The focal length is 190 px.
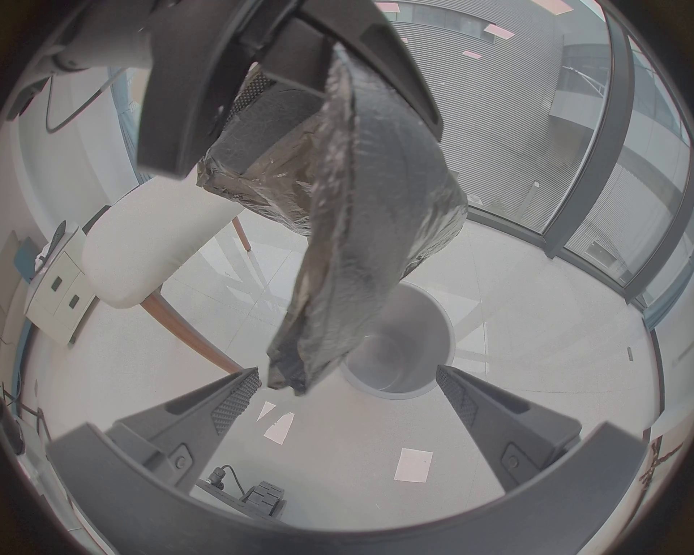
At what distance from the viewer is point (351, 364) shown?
48.0cm

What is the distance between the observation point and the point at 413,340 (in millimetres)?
435

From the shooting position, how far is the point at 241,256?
0.682m

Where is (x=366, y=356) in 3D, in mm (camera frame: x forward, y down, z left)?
(487, 212, -60)

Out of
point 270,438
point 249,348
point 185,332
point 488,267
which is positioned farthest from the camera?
point 488,267

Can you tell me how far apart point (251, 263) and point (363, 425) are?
2.106 feet

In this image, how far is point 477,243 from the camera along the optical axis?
771 mm

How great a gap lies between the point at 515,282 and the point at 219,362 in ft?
3.414

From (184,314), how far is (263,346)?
353mm

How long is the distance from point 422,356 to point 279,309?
1.399 feet

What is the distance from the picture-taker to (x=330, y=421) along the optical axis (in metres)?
0.393

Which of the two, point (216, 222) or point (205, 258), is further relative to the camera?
point (205, 258)

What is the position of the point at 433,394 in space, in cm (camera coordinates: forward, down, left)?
(42.2, 30.6, -23.8)

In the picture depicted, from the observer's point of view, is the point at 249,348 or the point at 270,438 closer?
the point at 270,438

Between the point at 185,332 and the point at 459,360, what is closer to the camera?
the point at 185,332

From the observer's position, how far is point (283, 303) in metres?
0.574

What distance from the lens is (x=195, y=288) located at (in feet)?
1.989

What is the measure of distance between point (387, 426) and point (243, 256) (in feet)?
2.442

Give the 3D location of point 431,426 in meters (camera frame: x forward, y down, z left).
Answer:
(0.369, 0.371, -0.220)

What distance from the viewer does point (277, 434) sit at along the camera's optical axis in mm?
367

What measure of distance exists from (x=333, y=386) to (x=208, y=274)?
633 millimetres

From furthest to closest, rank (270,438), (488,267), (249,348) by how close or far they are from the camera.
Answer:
1. (488,267)
2. (249,348)
3. (270,438)

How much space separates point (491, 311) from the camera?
0.553m
